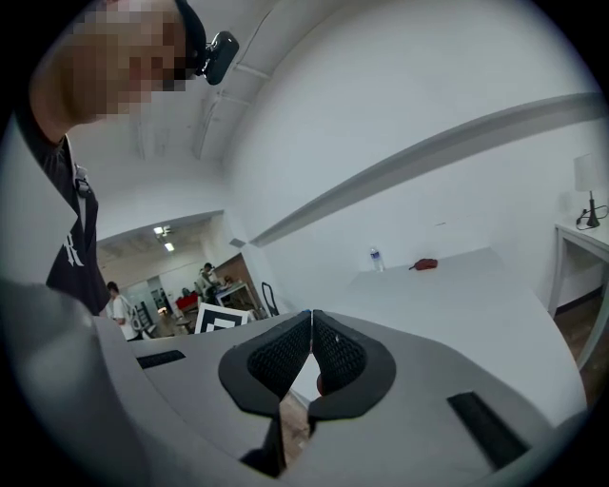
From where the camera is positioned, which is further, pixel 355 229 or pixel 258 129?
pixel 258 129

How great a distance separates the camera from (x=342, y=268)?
124.0 centimetres

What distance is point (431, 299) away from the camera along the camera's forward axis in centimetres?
47.3

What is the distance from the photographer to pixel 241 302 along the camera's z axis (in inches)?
142.61

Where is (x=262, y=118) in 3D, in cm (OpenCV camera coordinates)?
(-46.5, -127.2, 119.2)

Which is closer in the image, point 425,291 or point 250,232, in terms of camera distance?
point 425,291

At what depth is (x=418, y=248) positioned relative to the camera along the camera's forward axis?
0.80 m

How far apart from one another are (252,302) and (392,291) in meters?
3.09

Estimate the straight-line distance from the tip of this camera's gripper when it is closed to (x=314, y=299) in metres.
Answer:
1.63

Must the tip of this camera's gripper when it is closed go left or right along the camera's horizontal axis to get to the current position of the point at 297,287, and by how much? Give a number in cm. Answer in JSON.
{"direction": "left", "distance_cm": 11.4}

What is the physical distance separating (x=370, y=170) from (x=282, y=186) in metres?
0.78

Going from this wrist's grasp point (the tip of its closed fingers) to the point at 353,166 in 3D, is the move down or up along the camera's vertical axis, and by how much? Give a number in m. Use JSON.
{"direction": "up", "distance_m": 0.507}

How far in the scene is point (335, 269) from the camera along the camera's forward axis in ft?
4.24

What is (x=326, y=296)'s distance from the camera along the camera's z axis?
1.46 m

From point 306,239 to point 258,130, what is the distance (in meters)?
1.28

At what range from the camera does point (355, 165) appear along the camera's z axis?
794 mm

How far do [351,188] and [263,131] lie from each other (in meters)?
1.10

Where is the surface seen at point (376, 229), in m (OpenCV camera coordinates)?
(0.488, -0.078, 0.953)

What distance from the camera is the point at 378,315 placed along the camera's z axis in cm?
56.2

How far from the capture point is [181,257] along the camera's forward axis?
4.40 m

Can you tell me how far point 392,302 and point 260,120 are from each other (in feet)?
6.28

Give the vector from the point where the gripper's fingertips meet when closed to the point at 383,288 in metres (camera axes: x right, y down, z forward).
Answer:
(0.445, 0.223, 0.644)

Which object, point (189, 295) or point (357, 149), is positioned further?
point (189, 295)

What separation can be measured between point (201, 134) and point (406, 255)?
2684 mm

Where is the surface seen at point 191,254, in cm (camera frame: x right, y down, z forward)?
(-445.8, 53.1, 469.1)

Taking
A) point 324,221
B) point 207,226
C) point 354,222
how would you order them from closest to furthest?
point 354,222, point 324,221, point 207,226

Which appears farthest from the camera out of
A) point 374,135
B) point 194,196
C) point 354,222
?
point 194,196
